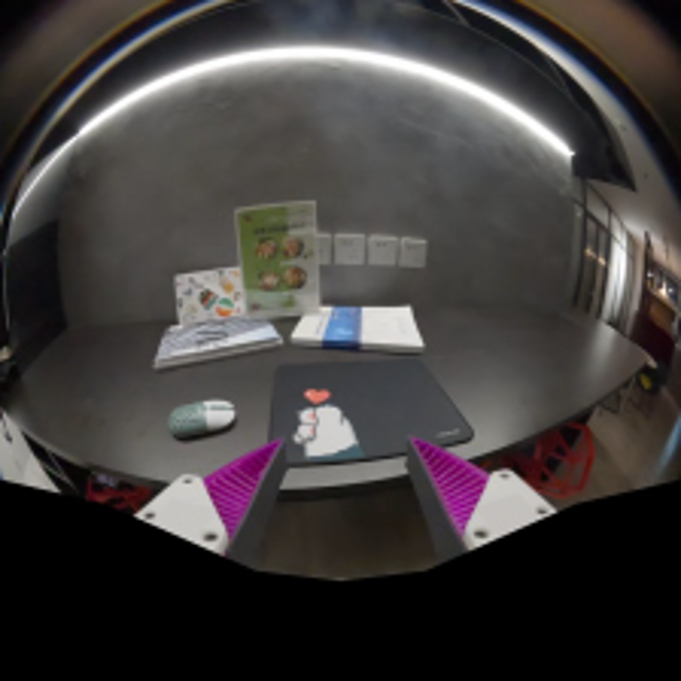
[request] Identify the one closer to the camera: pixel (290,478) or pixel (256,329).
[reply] pixel (290,478)
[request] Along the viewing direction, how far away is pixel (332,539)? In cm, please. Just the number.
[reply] 101
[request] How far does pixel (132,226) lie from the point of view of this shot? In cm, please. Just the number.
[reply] 59
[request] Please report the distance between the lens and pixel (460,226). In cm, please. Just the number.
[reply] 77
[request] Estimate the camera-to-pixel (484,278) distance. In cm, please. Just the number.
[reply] 86
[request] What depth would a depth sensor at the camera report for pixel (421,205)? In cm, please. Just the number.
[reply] 73
